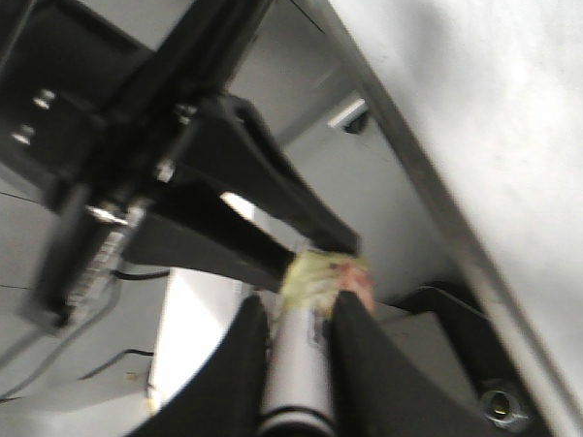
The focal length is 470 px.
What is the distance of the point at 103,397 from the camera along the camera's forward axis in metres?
0.53

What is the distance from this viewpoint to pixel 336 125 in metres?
1.37

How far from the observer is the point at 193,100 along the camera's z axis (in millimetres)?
140

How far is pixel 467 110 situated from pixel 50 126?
0.17 m

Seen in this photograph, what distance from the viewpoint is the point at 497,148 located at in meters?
0.20

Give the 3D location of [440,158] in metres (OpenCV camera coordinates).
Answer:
(0.075, -0.030, 0.237)

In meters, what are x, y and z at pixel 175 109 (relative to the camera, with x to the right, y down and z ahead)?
(-0.034, -0.032, 0.139)

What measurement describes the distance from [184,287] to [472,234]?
35.5cm

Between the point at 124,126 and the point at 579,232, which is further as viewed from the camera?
the point at 579,232

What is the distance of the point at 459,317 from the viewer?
0.94m

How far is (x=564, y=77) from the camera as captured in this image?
0.512 feet

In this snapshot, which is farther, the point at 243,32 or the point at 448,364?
the point at 448,364

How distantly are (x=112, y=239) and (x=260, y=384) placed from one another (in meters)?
0.09

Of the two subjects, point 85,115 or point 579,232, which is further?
point 579,232

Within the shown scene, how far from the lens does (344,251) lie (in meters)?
0.15

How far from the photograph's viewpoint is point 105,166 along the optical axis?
146 millimetres

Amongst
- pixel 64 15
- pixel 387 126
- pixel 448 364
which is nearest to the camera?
pixel 64 15

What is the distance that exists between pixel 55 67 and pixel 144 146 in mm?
32

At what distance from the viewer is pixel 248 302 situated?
11.0 centimetres

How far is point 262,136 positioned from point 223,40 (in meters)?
0.03

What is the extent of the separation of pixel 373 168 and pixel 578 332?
1.10 metres

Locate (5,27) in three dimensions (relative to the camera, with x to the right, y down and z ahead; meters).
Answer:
(-0.079, -0.053, 0.131)

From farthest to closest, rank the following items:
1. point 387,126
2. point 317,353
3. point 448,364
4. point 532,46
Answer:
point 448,364 → point 387,126 → point 532,46 → point 317,353
